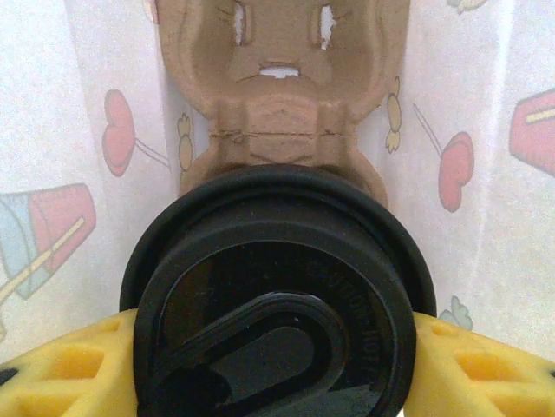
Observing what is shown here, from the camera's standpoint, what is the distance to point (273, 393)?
0.083 meters

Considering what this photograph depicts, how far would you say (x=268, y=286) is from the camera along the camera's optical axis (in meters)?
0.078

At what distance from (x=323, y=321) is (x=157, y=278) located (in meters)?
0.038

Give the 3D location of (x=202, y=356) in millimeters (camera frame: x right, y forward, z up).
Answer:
(-18, 79, -35)

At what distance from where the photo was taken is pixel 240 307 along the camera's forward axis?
3.04 inches

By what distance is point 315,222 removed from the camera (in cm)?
7.5

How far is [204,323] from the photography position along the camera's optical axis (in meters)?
0.081

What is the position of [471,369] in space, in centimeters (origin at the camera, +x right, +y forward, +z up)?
(3.6, 6.4, -3.1)

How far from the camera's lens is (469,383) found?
6.2 centimetres

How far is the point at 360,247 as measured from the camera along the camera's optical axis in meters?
0.074

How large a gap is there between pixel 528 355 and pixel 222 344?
66 millimetres

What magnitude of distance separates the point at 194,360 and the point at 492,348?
0.218ft

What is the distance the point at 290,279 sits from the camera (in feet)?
0.255

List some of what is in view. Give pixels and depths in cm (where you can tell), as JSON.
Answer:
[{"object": "brown pulp carrier", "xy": [281, 78]}, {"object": "takeout coffee", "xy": [277, 295], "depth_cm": 7.6}]

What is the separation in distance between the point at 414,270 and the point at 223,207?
0.174ft
